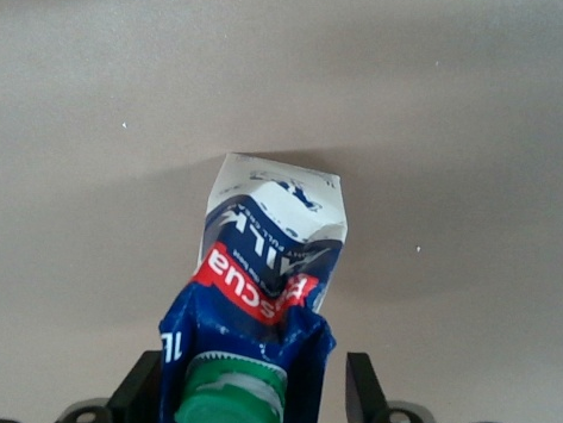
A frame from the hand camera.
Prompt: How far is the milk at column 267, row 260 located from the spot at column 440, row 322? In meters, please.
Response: 0.219 meters

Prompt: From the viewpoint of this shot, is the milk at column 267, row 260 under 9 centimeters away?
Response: No

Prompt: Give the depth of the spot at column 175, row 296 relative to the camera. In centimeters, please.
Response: 34.3 centimeters

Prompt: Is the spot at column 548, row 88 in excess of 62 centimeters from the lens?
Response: No

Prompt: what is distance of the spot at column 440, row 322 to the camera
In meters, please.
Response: 0.344 meters

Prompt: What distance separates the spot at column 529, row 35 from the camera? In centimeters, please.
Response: 27.0 centimeters

